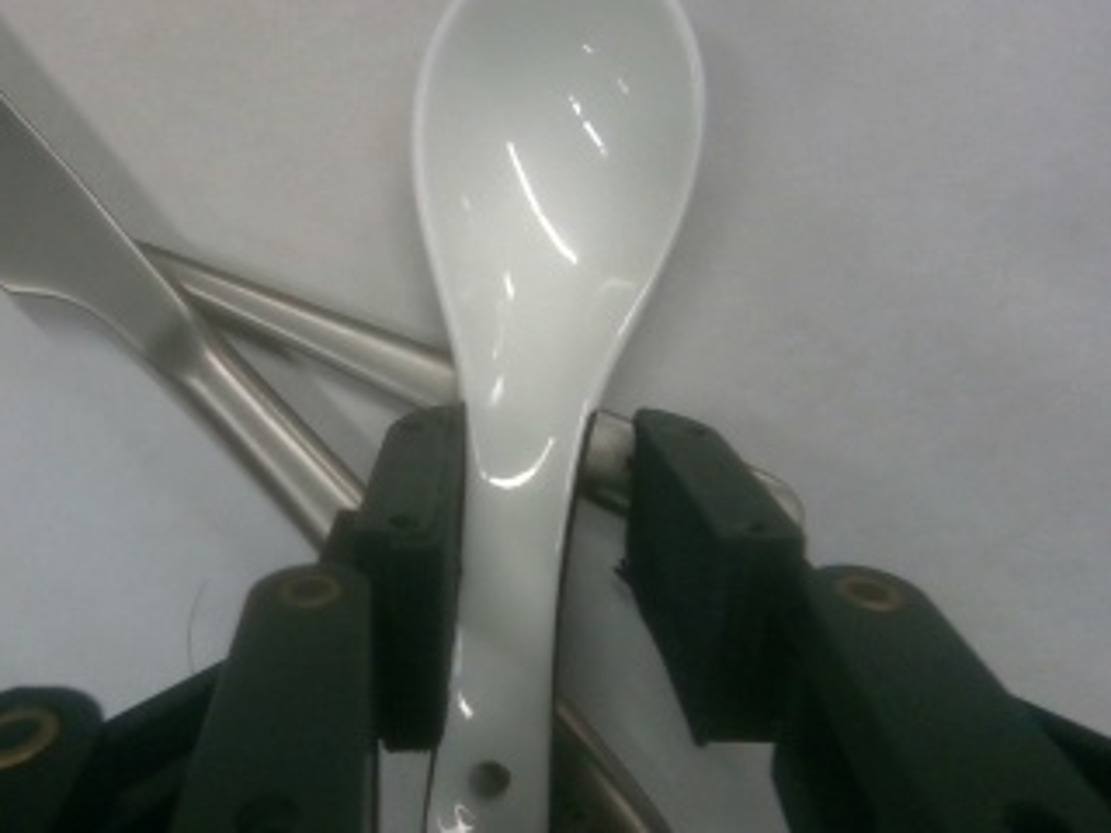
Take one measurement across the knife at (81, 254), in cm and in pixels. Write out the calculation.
Physical size ≈ 1.7 cm
Edges: (38, 294), (115, 223)
Size in the image = sqrt((115 - 38)^2 + (294 - 223)^2) = 105 px
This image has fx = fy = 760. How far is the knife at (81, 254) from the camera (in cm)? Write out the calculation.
Distance from the camera = focal length * physical size / size in the image = 760 * 1.7 / 105 = 12.3 cm
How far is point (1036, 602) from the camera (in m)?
0.108
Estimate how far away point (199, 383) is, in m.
0.120
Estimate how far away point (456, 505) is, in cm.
8.1
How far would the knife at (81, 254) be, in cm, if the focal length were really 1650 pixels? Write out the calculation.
Distance from the camera = focal length * physical size / size in the image = 1650 * 1.7 / 105 = 26.7 cm
